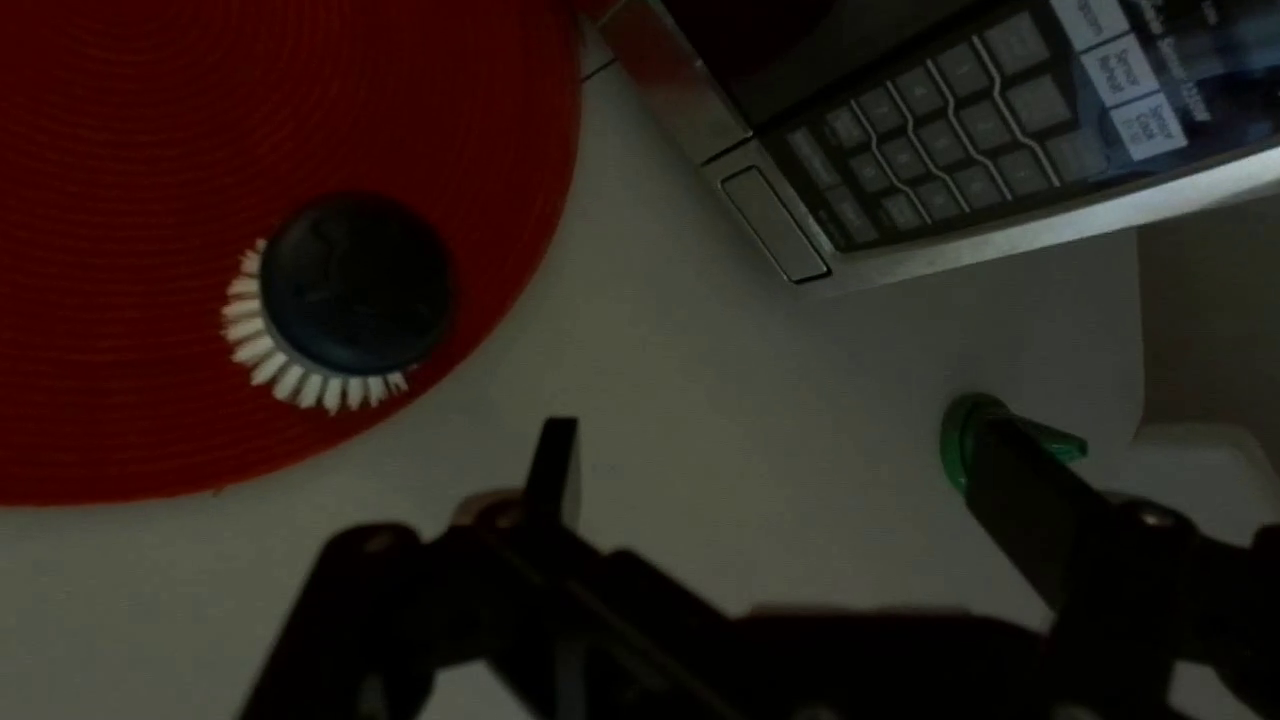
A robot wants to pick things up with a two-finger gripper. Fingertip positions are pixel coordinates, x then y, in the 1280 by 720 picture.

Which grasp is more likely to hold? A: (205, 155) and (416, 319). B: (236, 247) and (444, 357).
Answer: B

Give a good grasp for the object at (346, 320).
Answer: [[254, 206], [443, 375]]

